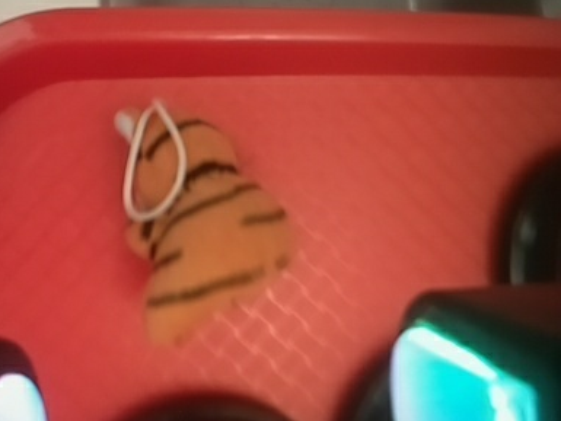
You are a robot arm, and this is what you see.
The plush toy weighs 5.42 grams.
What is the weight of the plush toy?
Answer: The plush toy weighs 5.42 grams.
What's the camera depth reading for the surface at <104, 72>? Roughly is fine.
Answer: 14 centimeters.
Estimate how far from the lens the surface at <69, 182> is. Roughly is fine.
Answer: 14 centimeters.
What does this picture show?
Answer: An orange plush toy with dark stripes and a white loop of cord lies on a red tray, with dark gripper parts at the edges of the view.
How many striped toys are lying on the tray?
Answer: There is one striped toy on the tray.
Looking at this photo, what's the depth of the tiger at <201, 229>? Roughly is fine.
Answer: 11 centimeters.
